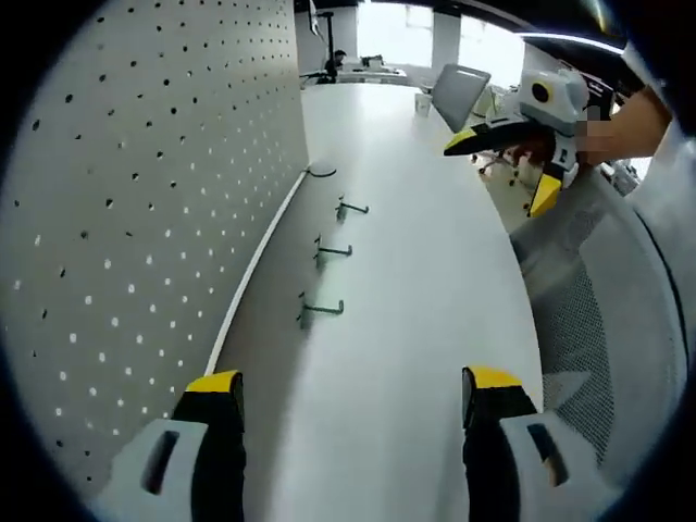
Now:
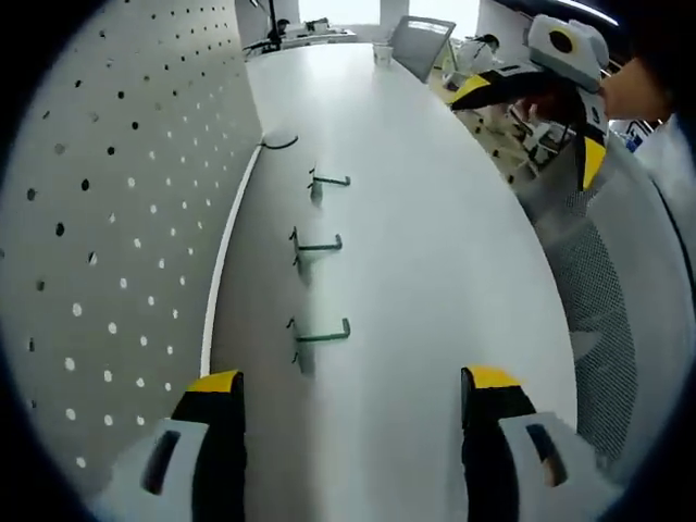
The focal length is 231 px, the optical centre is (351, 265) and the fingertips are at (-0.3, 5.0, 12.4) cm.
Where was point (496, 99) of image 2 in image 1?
[481, 147]
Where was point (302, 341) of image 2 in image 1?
[307, 309]
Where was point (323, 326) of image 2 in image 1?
[325, 302]
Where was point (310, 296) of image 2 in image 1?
[320, 281]
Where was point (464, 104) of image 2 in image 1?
[454, 152]
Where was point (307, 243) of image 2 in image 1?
[326, 246]
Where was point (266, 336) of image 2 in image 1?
[282, 301]
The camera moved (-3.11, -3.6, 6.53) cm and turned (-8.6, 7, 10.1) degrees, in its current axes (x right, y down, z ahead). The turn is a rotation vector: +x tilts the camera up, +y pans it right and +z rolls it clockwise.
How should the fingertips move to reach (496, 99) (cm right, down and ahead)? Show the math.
Same point in image 1: (481, 147)
Lens distortion: too large to triangulate
Estimated depth: about 13.9 cm
Right of the camera: about 13.5 cm
Down from the camera: about -15.5 cm
Offset = (right, down, depth) - fingertips = (13.5, -15.5, 13.9) - (-0.3, 5.0, 12.4) = (13.8, -20.5, 1.5) cm
Would closing now pinch that exact spot? no
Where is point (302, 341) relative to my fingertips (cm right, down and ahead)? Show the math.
Same point in image 1: (307, 309)
Lens distortion: small
Without the rotation = (307, 309) rotated by (8.6, -7, -10.1) degrees = (284, 284)
Disparity in y = 284 - 341 = -57 px
Pixels from centre = 284 - 265 = 19 px
Depth = (focal length * move down - pixels from centre * move ahead) / disparity = (231 * (-3.6) - 19 * 6.53) / (-57) = (-831.6 - 124.07) / (-57) = -955.67 / (-57) = 16.8 cm
Right of the camera: about -3.7 cm
Down from the camera: about 5.9 cm
Offset = (right, down, depth) - fingertips = (-3.7, 5.9, 16.8) - (-0.3, 5.0, 12.4) = (-3.4, 0.9, 4.4) cm
Would closing now pinch that exact spot? no
